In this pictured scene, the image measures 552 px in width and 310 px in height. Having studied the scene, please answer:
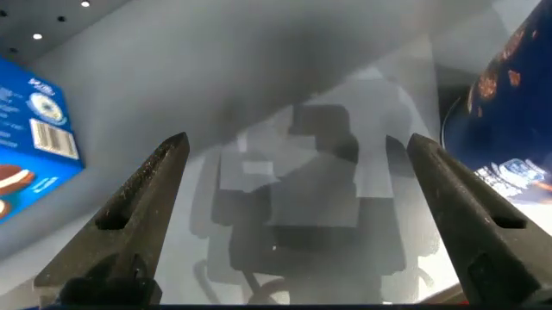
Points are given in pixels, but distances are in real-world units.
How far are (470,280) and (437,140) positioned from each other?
95 mm

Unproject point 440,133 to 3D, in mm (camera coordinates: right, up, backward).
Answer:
(94, 14, -162)

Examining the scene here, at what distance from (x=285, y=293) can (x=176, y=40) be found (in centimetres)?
19.4

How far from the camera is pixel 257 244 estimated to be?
0.547 feet

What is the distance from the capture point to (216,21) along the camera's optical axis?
0.213 meters

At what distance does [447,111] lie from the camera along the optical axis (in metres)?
0.165

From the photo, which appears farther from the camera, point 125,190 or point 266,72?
point 266,72

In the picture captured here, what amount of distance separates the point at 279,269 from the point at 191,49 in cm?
16.7

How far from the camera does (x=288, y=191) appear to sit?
171 mm

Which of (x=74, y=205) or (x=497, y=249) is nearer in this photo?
(x=497, y=249)

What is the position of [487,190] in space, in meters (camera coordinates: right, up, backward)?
(0.066, -0.010, -0.089)

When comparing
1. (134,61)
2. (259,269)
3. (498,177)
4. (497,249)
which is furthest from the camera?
(134,61)

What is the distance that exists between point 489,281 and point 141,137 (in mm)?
203

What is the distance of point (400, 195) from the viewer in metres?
0.157

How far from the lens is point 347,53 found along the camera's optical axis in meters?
0.186

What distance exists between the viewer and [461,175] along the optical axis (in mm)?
96

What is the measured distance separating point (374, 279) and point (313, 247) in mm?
36

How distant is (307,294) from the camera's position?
15.4 cm

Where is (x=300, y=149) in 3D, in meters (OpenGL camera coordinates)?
(0.015, 0.006, -0.175)

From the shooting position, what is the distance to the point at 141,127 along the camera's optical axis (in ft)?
0.661

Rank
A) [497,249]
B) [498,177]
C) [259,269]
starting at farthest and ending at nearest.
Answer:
[259,269] > [498,177] > [497,249]

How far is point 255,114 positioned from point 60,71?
0.574 feet

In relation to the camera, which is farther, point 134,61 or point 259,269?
point 134,61
